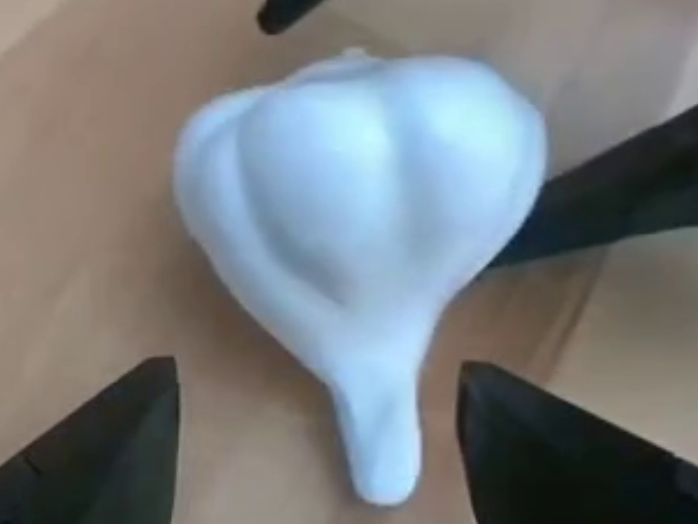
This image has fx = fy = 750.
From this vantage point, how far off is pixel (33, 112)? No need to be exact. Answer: 16 cm
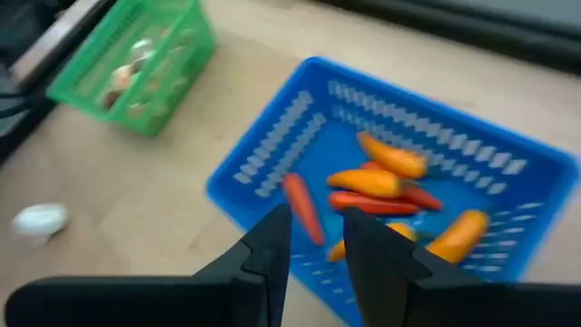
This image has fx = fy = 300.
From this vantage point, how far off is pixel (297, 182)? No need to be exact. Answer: 21 cm
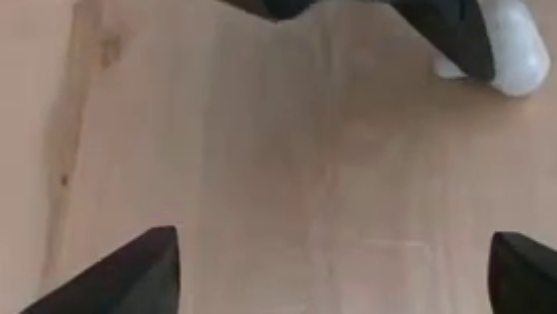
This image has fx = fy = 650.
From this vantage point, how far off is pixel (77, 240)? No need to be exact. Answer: 22 cm
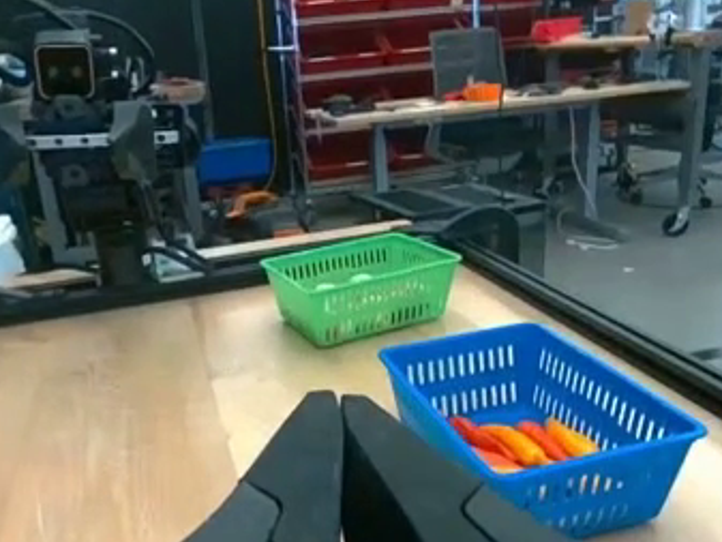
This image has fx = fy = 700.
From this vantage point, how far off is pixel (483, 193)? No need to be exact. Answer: 251 cm
